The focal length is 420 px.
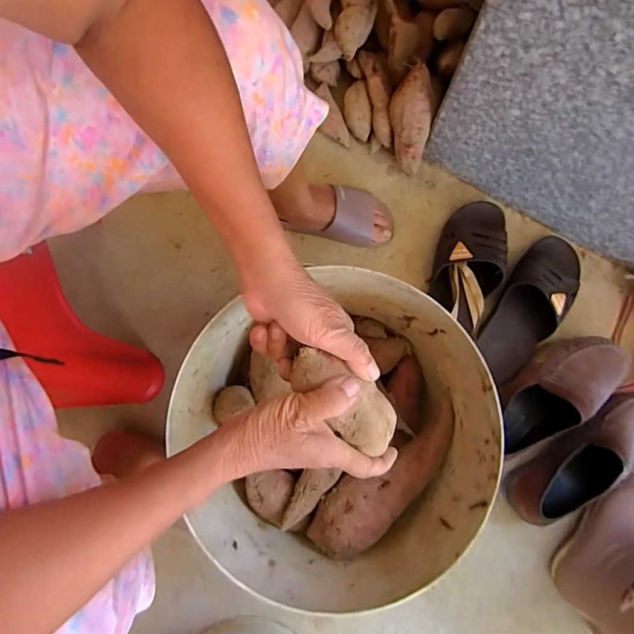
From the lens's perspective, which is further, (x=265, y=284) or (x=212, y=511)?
(x=212, y=511)

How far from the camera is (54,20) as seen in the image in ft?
0.722

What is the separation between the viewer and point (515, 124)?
22.39 inches

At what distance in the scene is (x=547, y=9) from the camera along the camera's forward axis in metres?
0.413

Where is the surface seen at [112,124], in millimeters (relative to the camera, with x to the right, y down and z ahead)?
(-165, -155, 328)

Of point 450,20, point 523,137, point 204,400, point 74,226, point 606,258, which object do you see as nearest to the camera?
point 74,226

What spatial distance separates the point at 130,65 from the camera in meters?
0.246

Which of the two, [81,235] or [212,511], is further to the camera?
[81,235]

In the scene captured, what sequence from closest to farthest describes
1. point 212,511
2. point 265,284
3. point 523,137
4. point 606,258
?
point 265,284
point 212,511
point 523,137
point 606,258

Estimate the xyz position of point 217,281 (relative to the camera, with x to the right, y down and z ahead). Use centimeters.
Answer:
(-17.3, -6.4, 72.6)

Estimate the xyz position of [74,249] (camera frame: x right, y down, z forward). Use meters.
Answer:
(-0.431, -0.122, 0.737)

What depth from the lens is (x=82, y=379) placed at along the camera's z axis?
21.43 inches

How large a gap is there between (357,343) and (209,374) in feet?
0.762

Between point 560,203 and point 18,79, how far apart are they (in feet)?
2.308

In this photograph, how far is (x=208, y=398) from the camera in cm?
49.9

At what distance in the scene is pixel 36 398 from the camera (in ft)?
1.217

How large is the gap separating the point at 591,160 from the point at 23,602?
27.83 inches

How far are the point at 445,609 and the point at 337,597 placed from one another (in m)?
0.384

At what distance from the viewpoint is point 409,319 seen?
500 mm

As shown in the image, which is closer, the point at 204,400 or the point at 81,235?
the point at 204,400

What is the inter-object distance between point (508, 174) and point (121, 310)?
0.681 metres

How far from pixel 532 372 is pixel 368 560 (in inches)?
14.77

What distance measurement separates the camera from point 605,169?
0.548 m
